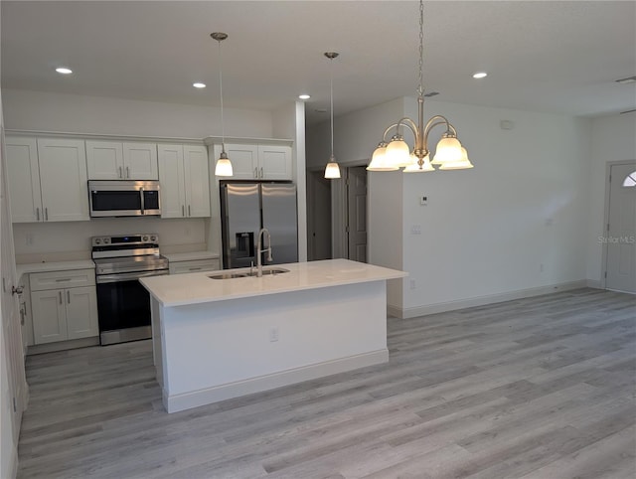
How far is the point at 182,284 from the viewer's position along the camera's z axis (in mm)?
3340

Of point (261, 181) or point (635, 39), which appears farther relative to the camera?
point (261, 181)

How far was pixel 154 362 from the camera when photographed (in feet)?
12.3

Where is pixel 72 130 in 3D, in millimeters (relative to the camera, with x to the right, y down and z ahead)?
(-2816, -1246, 4836)

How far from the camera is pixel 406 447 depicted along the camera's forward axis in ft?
8.61

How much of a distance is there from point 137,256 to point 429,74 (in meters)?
3.81

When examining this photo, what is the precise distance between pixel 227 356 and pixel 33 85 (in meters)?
3.59

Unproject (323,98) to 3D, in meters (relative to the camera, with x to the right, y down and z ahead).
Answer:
(0.07, -1.72, 5.16)

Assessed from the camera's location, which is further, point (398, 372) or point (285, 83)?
point (285, 83)

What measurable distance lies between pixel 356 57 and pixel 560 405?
322 centimetres

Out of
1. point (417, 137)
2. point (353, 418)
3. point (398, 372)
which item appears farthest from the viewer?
point (398, 372)

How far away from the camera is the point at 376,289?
3.96m

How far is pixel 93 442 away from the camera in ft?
8.91

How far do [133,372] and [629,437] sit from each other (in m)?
3.86

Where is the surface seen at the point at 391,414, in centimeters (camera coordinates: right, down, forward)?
(52, 126, 303)

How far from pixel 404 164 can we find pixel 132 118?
159 inches

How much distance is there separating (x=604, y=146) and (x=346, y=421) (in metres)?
6.65

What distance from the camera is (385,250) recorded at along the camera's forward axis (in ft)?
18.4

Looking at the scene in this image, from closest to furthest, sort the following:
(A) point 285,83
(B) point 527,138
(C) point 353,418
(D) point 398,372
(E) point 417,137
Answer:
(E) point 417,137, (C) point 353,418, (D) point 398,372, (A) point 285,83, (B) point 527,138

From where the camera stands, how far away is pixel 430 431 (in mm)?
2801

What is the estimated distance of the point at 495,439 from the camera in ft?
8.85

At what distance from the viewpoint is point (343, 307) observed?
12.5ft

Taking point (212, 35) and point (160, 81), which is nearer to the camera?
point (212, 35)
